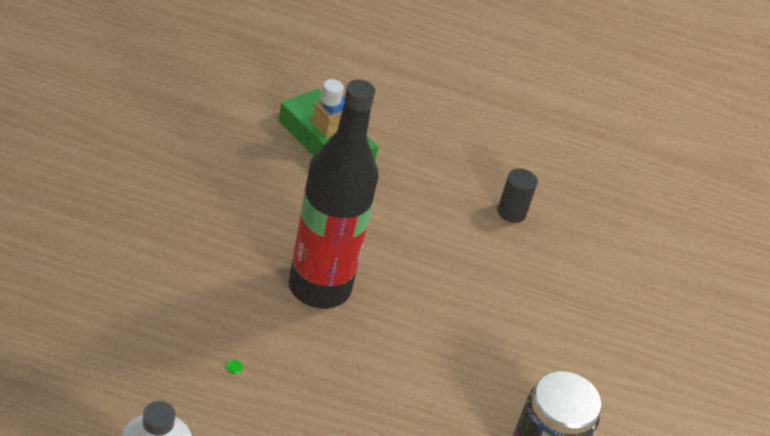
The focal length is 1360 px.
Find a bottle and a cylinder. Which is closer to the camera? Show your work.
Bottle: pixel (336, 207), depth ≈ 145.4 cm
Cylinder: pixel (517, 195), depth ≈ 169.5 cm
Comparison: 145.4 < 169.5
Closer to the camera: bottle
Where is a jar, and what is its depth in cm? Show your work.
Location: (560, 407)
Endpoints: (525, 403), (601, 403)
Size in the image = 601 - 525 = 76 px
Actual size ≈ 7.8 cm
Distance = focal length × actual size / size in the image = 1360 × 7.8 / 76 = 139.6 cm
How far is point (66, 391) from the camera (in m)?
1.428
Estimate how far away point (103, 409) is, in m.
1.420
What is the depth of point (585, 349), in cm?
159.6
